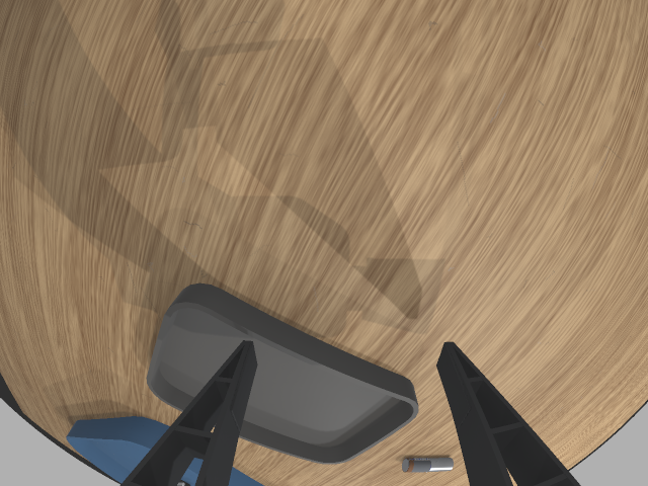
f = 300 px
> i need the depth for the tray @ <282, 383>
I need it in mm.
I'd estimate 166 mm.
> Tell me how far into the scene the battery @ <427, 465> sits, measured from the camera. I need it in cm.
20.4 cm or so.
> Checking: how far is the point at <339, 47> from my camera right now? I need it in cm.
It's roughly 9.8 cm from the lens.
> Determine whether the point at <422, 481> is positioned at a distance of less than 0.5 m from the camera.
Yep
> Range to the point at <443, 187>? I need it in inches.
I'd estimate 4.7 in.
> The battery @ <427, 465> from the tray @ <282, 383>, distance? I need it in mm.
Around 171 mm.
